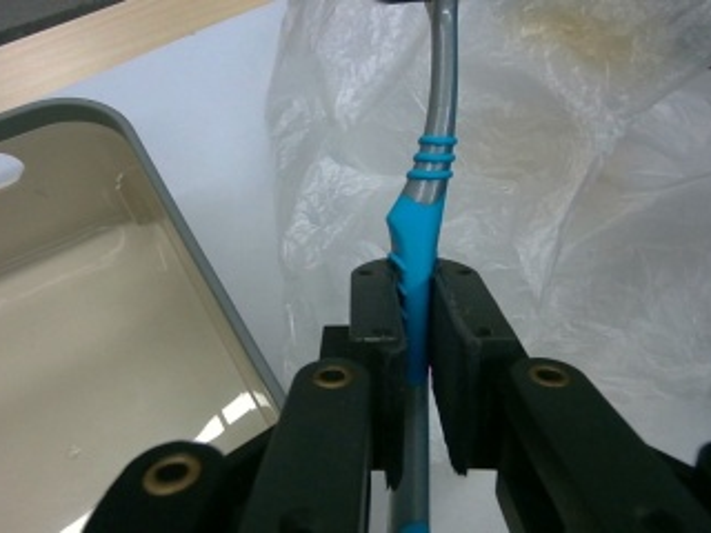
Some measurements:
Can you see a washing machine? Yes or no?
no
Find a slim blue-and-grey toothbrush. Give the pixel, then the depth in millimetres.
(418, 238), 95 mm
